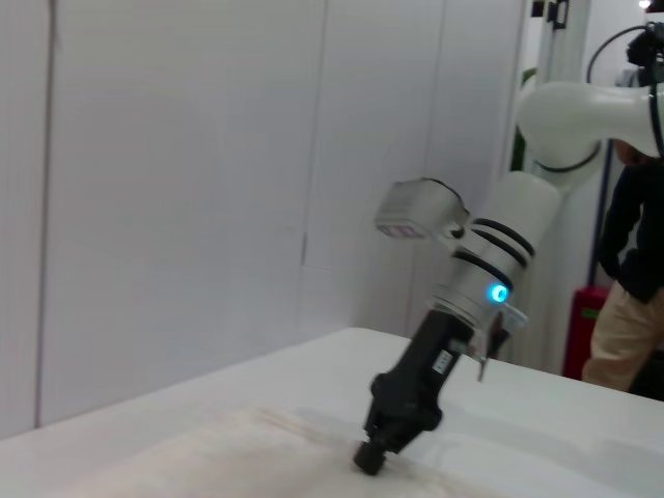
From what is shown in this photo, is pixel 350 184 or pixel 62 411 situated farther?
pixel 350 184

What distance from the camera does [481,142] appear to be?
4.548 ft

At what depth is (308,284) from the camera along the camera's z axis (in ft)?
2.92

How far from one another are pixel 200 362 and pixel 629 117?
1.632ft

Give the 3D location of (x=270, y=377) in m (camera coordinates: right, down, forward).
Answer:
(-0.064, 0.148, 0.742)

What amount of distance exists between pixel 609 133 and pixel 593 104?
2.7 centimetres

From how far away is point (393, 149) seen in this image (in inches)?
40.91

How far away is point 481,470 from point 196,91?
45.2cm

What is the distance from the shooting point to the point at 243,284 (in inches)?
30.03

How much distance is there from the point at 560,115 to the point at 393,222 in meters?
0.16

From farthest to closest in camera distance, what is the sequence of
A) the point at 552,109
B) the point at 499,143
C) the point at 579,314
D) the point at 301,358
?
the point at 579,314 → the point at 499,143 → the point at 301,358 → the point at 552,109

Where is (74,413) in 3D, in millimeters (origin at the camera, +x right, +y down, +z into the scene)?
(-230, 149, 586)

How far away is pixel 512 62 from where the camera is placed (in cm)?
146.3

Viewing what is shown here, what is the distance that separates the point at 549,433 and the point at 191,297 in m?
0.40

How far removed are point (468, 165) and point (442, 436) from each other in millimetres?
832

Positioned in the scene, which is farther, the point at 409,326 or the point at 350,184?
the point at 409,326

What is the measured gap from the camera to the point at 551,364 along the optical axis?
8.442ft

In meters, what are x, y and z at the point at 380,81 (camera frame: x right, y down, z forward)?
(0.084, -0.259, 0.963)

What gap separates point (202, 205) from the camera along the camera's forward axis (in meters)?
0.68

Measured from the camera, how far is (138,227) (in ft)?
2.01

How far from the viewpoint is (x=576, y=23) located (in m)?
2.27

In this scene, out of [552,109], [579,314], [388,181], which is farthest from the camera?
[579,314]

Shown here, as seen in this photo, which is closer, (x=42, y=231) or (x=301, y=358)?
(x=42, y=231)
